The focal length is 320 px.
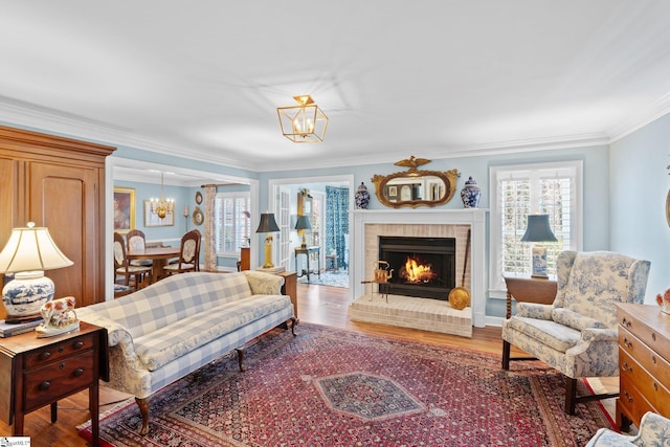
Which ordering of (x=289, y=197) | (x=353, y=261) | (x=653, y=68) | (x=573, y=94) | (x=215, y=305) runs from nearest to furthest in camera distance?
(x=653, y=68) < (x=573, y=94) < (x=215, y=305) < (x=353, y=261) < (x=289, y=197)

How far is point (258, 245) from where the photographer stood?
592 centimetres

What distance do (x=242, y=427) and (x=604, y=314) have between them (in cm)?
292

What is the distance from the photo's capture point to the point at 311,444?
1.98 m

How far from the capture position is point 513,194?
413 centimetres

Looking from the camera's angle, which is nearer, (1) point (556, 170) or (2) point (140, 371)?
(2) point (140, 371)

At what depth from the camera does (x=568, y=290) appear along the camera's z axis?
9.64 ft

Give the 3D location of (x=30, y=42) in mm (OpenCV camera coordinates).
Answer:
(-1718, -1023, 1794)

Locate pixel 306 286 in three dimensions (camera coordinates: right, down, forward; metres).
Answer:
(-0.60, 1.31, 6.62)

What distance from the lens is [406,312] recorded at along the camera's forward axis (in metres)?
4.14

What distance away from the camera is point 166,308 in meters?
2.96

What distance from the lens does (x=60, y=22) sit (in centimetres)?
162

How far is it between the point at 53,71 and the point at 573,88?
3.72m

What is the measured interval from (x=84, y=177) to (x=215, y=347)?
197cm

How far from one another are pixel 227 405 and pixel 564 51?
327 cm

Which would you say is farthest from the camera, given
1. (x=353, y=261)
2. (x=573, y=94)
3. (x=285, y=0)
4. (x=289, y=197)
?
(x=289, y=197)

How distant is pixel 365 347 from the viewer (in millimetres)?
3471

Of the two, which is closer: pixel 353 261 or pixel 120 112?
pixel 120 112

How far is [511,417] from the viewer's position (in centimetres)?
225

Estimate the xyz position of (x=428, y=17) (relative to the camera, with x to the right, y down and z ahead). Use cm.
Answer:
(46, -102, 156)

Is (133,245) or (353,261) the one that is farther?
(133,245)

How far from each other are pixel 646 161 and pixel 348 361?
10.9 ft

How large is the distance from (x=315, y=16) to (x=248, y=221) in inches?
276
